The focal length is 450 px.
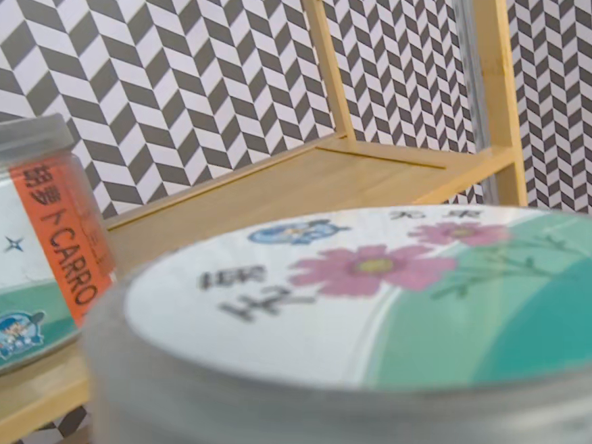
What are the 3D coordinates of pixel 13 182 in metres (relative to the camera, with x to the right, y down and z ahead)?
(-0.102, -0.014, 0.202)

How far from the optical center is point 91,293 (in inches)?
8.79

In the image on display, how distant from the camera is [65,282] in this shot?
8.41 inches

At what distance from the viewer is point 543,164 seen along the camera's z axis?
855 millimetres

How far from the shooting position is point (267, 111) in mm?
621

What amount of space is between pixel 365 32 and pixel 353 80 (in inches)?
2.87

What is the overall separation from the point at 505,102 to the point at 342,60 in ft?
1.421

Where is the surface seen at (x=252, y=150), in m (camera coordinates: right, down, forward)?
(-0.048, -0.086, 0.617)

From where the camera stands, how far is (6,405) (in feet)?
0.595

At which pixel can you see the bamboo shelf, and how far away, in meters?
(322, 176), 0.352 meters

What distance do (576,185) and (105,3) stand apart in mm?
812

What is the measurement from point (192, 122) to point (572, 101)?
65.0 centimetres

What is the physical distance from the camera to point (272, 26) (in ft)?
1.984

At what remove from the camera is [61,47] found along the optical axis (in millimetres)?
499

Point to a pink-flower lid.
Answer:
(407, 294)

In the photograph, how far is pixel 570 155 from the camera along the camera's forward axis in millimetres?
788

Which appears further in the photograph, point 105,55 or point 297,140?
point 297,140

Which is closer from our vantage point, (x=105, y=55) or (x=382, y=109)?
(x=105, y=55)

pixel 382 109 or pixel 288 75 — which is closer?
pixel 288 75
